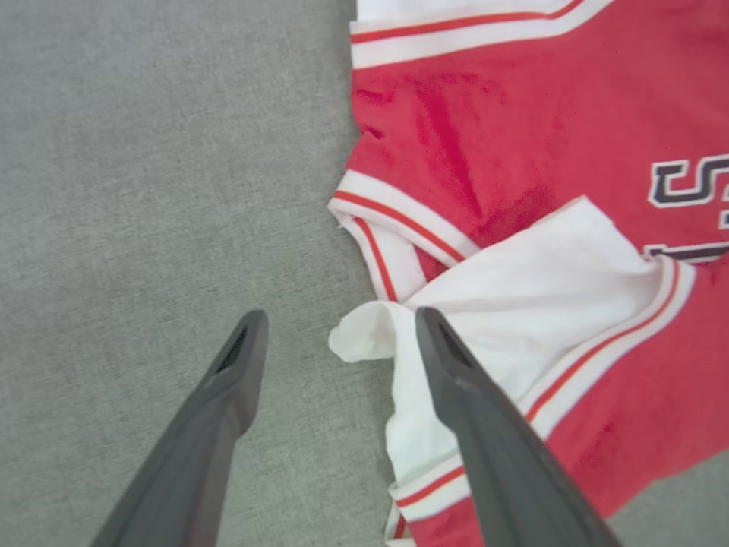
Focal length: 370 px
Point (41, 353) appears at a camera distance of 7.0 inches.
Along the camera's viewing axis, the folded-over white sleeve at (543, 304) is 6.9 inches out.
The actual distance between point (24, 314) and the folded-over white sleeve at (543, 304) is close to 10.1 inches.
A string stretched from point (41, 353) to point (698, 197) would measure 13.7 inches.
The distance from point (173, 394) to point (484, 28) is 9.5 inches.
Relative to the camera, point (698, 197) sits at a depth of 7.7 inches.
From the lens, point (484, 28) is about 7.3 inches away.
